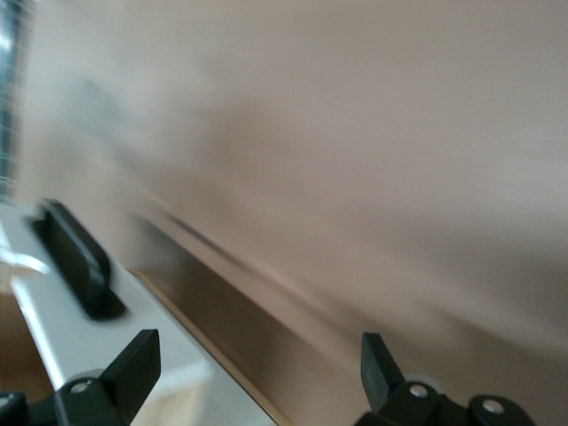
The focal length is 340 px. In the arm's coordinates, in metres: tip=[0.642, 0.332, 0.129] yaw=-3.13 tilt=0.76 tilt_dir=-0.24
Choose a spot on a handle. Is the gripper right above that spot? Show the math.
Handle: pixel (74, 257)
Where the gripper would land: (385, 298)
Gap right in the picture ≈ -0.178 m
Gap up in the picture ≈ 0.033 m
Picture right, in the arm's axes = (cos(yaw), sin(yaw)) = (cos(-3.13), sin(-3.13)) = (-1.000, -0.012)
Picture up, in the arm's axes = (-sin(yaw), cos(yaw)) = (0.012, -1.000)
Move = gap right × picture right + gap up × picture up = -0.178 × (-1.000, -0.012) + 0.033 × (0.012, -1.000) = (0.178, -0.031) m
Goal = tip + move = (0.642, 0.332) + (0.178, -0.031) = (0.820, 0.301) m
Length of the move = √(0.178² + (-0.031)²) = 0.181 m
Lined up (within 0.02 m)? 0.181 ≥ 0.02, so no
